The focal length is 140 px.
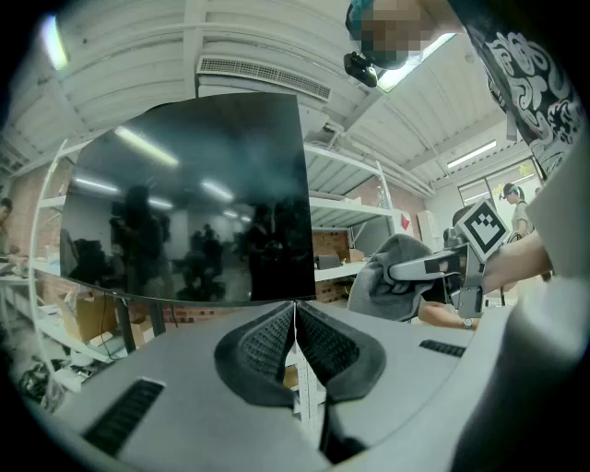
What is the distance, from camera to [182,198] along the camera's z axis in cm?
28.0

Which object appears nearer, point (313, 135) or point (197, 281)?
point (197, 281)

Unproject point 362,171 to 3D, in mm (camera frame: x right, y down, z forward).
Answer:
(696, -653, 1282)

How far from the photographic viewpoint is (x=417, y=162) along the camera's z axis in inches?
89.72

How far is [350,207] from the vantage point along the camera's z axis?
1.002 m

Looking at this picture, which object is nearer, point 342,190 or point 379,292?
point 379,292

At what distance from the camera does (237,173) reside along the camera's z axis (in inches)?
13.01

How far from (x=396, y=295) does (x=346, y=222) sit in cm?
132.5

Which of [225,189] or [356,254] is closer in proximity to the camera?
[225,189]

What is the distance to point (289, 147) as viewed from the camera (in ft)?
1.266

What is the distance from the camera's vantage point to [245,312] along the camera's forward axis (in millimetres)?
85

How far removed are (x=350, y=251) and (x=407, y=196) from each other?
306.4cm

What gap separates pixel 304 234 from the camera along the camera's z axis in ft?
1.214

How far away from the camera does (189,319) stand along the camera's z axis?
931 millimetres

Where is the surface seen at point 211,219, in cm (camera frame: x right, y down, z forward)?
(-19.9, -3.4, 30.1)

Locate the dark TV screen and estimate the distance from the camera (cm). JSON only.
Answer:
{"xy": [184, 212], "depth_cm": 28.1}

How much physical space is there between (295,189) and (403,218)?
62.87 inches

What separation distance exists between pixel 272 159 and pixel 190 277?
37.3 cm
